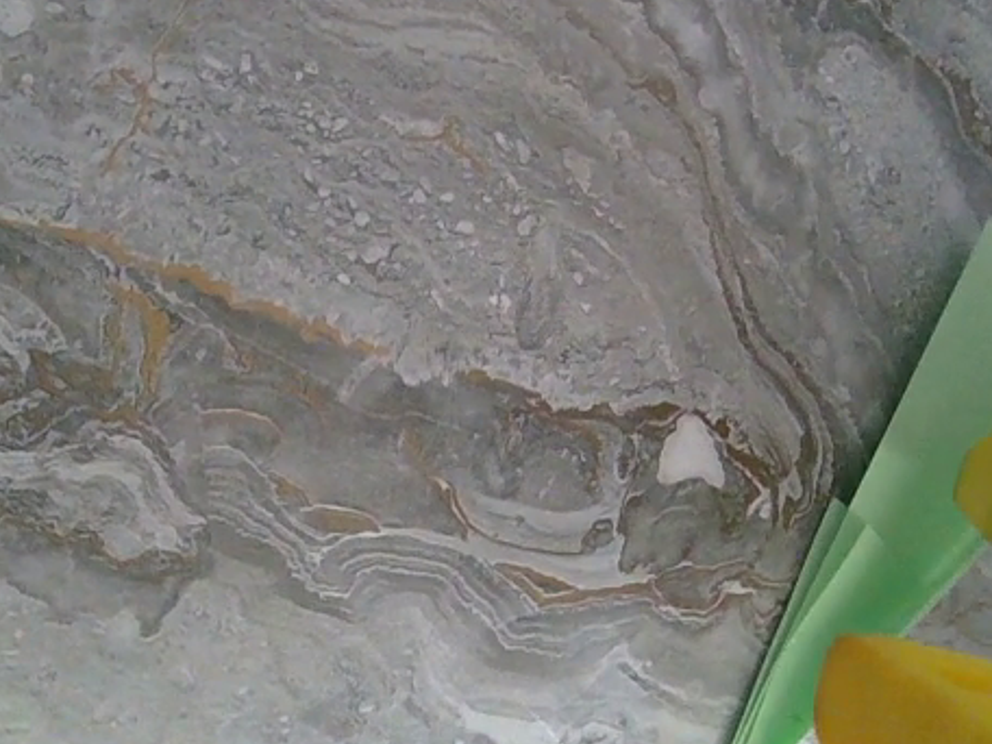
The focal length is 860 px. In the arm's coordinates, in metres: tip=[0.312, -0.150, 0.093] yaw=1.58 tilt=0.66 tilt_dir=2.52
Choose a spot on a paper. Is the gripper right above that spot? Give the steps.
Paper: pixel (886, 553)
Going straight down, the gripper lands at: (215, 578)
Offset right in the picture: about 0.188 m
Offset up in the picture: about -0.008 m (measured parallel to the ground, though from here the point appears above the landing spot)
Picture right, in the arm's axes = (cos(yaw), sin(yaw)) = (cos(1.58), sin(1.58)) = (-0.009, 1.000)
Picture up, in the arm's axes = (-sin(yaw), cos(yaw)) = (-1.000, -0.009)
Move = offset right * picture right + offset up * picture up = 0.188 * (-0.009, 1.000) + (-0.008) * (-1.000, -0.009) = (0.006, 0.188) m
Goal = tip + move = (0.312, -0.150) + (0.006, 0.188) = (0.318, 0.038) m
Distance to move = sqrt(0.006^2 + 0.188^2) = 0.188 m
Lined up (within 0.02 m)? 0.188 >= 0.02, so no
